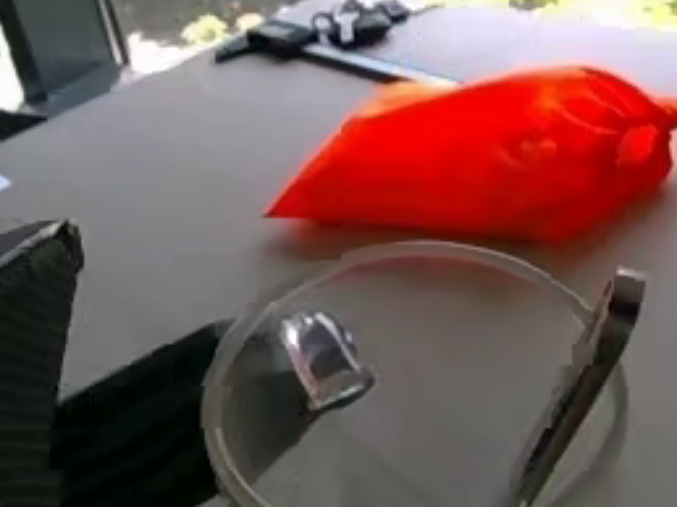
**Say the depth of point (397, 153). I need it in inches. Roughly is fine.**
roughly 20 in

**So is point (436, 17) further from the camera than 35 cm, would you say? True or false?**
true

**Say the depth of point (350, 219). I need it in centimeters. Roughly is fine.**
roughly 53 cm

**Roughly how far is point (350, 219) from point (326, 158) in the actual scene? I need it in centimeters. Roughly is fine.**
roughly 3 cm

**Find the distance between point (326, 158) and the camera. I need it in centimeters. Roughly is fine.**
roughly 53 cm

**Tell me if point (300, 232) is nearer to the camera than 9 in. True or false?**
false

